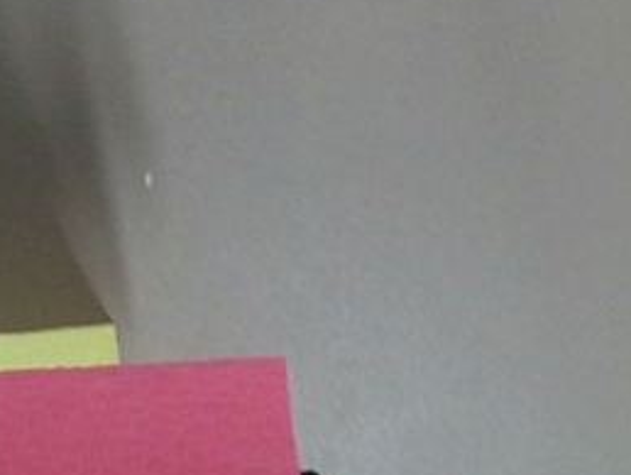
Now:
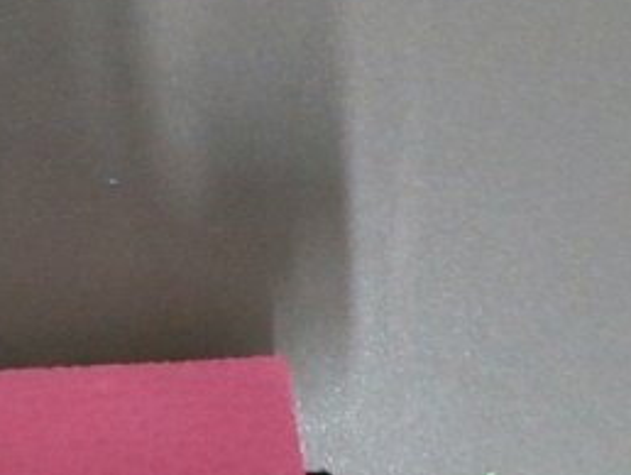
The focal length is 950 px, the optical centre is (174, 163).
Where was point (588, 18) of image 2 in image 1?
out of view
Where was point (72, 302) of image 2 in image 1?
out of view
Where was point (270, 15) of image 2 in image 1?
out of view
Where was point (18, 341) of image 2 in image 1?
out of view
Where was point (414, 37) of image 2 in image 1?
out of view
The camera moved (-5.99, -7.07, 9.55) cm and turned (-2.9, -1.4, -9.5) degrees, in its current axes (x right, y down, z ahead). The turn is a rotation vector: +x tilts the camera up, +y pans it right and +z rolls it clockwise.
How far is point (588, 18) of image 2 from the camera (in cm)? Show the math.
Same point in image 1: out of view, so can't triangulate
Depth by eye ~ 17.1 cm
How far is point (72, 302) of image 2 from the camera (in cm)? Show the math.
Same point in image 1: out of view, so can't triangulate
Depth by eye ~ 17.3 cm
